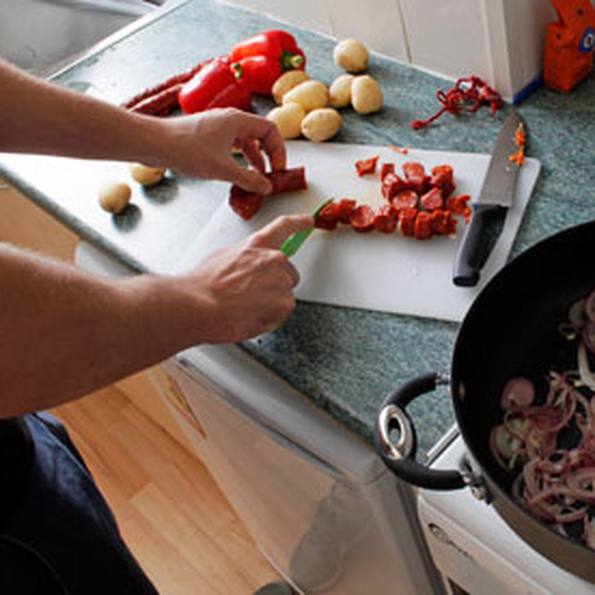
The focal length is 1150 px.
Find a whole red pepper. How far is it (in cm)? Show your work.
Location: (214, 89)
Endpoints: (180, 95), (244, 85)
Size in pixels = √((244 − 180)² + (95 − 85)²) = 65 px
Real size ≈ 7.7 cm
Depth = focal length × real size / size in pixels = 1150 × 7.7 / 65 = 136.2 cm
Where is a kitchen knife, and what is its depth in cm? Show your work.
Location: (490, 203)
Endpoints: (462, 285), (518, 115)
Size in pixels = √((518 − 462)² + (285 − 115)²) = 179 px
Real size ≈ 17.9 cm
Depth = focal length × real size / size in pixels = 1150 × 17.9 / 179 = 115.0 cm
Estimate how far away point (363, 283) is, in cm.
112.8
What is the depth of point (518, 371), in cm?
99.8
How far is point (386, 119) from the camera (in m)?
1.307
